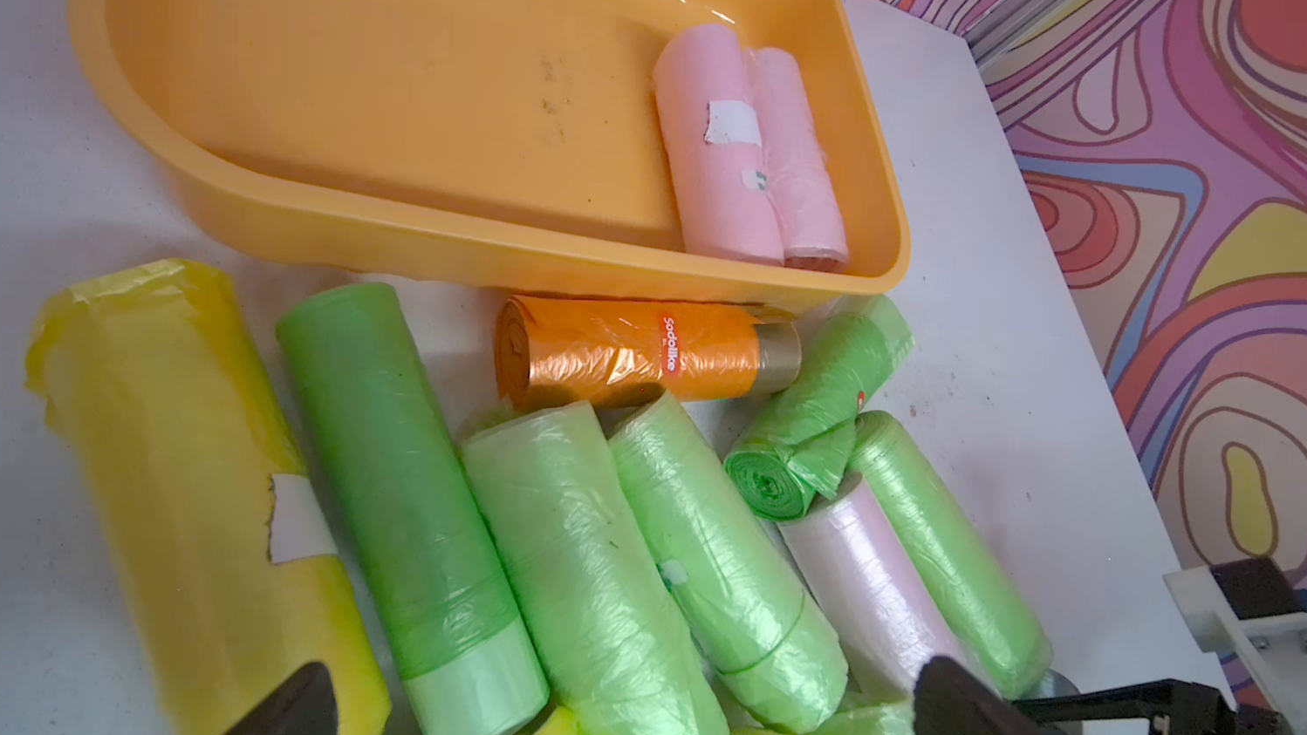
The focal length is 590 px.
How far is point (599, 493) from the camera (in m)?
0.20
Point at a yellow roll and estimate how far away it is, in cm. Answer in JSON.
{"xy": [147, 372], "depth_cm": 15.6}
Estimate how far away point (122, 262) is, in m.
0.20
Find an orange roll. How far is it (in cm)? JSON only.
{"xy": [595, 350], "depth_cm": 23.5}
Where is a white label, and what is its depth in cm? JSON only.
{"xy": [298, 533], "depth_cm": 16.5}
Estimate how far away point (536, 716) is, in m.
0.19
